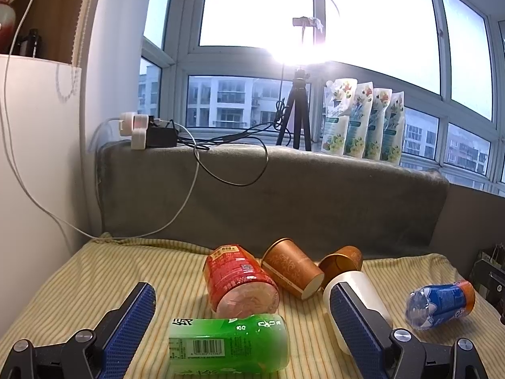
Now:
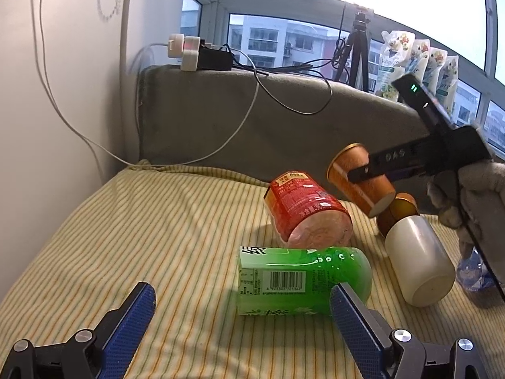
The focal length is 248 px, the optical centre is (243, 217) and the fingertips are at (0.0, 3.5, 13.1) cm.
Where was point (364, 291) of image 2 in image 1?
[282, 352]
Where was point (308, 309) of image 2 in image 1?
[233, 369]
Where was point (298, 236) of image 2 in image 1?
[225, 307]
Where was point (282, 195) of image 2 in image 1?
[214, 270]
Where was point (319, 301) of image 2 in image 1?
[240, 362]
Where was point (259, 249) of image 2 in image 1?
[187, 321]
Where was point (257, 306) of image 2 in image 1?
[188, 367]
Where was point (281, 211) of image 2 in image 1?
[213, 283]
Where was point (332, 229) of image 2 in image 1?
[260, 297]
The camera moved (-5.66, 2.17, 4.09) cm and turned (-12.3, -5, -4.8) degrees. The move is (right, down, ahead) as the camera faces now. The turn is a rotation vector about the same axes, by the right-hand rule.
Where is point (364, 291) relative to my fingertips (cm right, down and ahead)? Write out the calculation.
Match in image 1: (282, 352)
Lens distortion: too large to triangulate
Estimated depth ≈ 18.6 cm
Right of the camera ≈ 10.3 cm
Down from the camera ≈ 6.2 cm
From the fingertips = (right, down, depth) − fingertips = (10.3, 6.2, 18.6) − (0.0, 3.5, 13.1) = (10.3, 2.7, 5.5) cm
Would the fingertips close on that exact spot? no
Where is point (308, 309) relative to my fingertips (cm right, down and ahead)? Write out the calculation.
Match in image 1: (233, 369)
Lens distortion: too large to triangulate
Estimated depth ≈ 19.5 cm
Right of the camera ≈ 5.6 cm
Down from the camera ≈ 7.8 cm
From the fingertips = (right, down, depth) − fingertips = (5.6, 7.8, 19.5) − (0.0, 3.5, 13.1) = (5.6, 4.3, 6.4) cm
Would the fingertips close on that exact spot? no
